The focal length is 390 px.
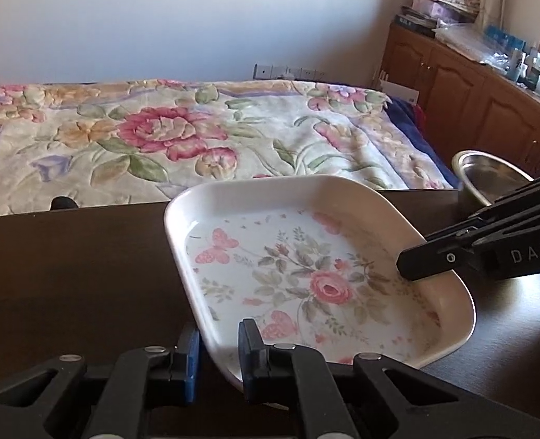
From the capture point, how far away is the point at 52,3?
136.4cm

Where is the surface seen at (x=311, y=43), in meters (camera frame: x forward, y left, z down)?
(1.915, -0.239, -0.938)

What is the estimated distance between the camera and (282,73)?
198.4cm

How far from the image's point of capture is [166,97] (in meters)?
1.049

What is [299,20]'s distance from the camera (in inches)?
71.43

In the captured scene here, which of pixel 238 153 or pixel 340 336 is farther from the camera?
pixel 238 153

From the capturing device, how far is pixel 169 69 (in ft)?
5.845

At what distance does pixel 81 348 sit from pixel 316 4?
79.61 inches

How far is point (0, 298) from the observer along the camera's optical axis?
178mm

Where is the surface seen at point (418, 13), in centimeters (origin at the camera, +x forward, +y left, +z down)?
(176.1, -82.0, -109.7)

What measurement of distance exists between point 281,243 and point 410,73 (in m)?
1.988

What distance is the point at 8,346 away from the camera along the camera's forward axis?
0.518 feet

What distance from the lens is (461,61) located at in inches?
60.25

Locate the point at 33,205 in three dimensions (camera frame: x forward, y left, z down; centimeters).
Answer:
(59.9, 41.9, -2.9)

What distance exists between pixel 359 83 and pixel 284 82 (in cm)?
109.0

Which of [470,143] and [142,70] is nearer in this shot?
[470,143]

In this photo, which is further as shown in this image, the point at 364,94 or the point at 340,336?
the point at 364,94

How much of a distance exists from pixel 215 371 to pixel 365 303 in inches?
3.28

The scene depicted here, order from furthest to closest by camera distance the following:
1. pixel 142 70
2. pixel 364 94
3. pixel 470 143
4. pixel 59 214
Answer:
1. pixel 142 70
2. pixel 470 143
3. pixel 364 94
4. pixel 59 214

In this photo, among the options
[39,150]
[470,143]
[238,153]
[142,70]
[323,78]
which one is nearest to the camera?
[39,150]

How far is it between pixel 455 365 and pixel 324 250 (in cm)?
10.8

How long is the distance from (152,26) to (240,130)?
3.448 ft

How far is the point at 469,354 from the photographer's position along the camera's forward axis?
0.691 feet
